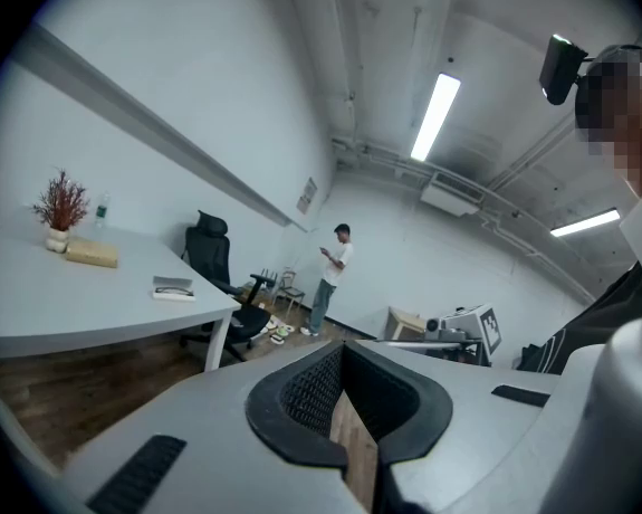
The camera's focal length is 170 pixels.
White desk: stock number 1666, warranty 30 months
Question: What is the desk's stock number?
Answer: 1666

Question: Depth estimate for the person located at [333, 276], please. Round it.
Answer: approximately 8 feet

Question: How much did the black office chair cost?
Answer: Can't tell from the photo.

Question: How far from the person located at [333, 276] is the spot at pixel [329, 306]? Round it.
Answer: approximately 3 feet

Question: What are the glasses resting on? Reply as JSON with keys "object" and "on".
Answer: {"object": "glasses", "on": "book-like object"}

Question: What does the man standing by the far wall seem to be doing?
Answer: Looking at a handheld device

